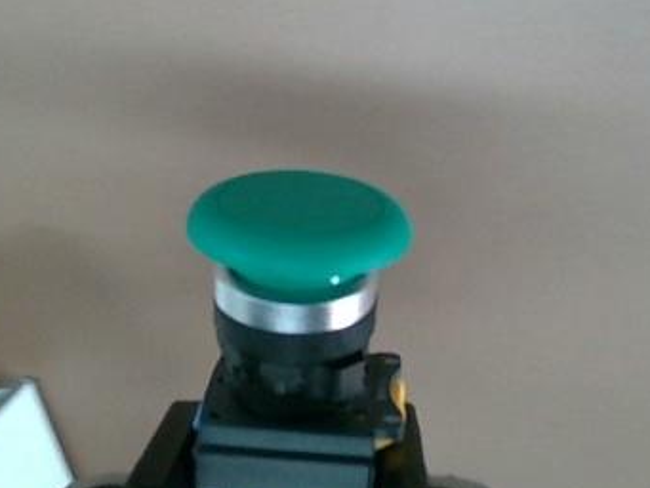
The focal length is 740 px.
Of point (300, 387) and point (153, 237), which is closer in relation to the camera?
point (300, 387)

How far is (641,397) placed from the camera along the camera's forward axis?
1.307 ft

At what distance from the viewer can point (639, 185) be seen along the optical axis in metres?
0.361

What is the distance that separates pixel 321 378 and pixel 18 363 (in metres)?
0.348

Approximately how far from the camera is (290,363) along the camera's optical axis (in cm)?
13.1

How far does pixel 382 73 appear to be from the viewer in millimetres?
356

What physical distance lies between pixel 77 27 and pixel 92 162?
0.070m

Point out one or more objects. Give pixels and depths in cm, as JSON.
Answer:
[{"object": "button", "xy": [298, 231], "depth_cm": 13.0}]

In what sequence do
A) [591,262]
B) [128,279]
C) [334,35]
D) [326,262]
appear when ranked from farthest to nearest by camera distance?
[128,279]
[591,262]
[334,35]
[326,262]

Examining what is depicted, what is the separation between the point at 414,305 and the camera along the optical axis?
395mm

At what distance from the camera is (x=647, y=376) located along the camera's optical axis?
394mm

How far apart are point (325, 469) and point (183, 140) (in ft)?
0.893

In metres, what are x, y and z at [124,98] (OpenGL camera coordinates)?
(-0.102, 0.075, -0.374)

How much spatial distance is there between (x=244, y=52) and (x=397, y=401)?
0.256 meters

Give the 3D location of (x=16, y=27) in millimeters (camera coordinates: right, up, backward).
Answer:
(-156, 110, -367)

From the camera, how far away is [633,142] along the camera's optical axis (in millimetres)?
355

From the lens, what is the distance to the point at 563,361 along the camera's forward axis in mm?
396

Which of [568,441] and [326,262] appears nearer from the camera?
[326,262]
